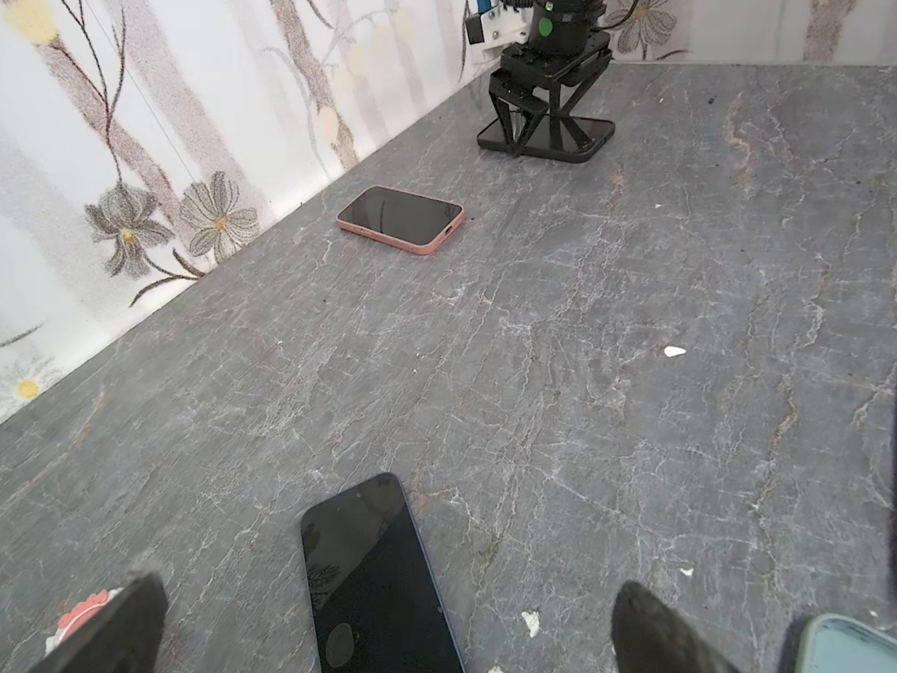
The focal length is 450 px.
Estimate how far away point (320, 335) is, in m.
0.421
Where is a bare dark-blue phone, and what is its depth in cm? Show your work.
Location: (390, 661)
Edges: (318, 649), (442, 607)
Span in the image = sqrt((442 - 318)^2 + (649 - 607)^2) = 131 px
Actual span: about 7.0 cm
Depth = focal length * actual span / span in the image = 450 * 7.0 / 131 = 24.0 cm
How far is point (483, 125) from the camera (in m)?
0.611
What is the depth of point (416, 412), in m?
0.333
